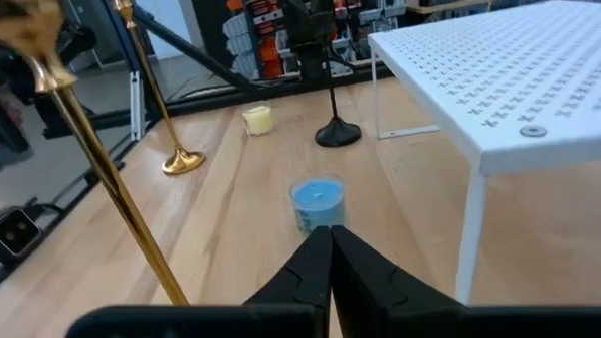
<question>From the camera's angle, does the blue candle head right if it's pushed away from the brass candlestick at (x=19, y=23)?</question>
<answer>yes</answer>
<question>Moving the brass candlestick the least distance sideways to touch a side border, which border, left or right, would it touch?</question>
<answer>left</answer>
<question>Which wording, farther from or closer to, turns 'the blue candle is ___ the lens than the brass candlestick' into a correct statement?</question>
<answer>farther from</answer>
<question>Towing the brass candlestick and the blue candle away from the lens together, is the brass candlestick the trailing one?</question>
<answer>yes</answer>
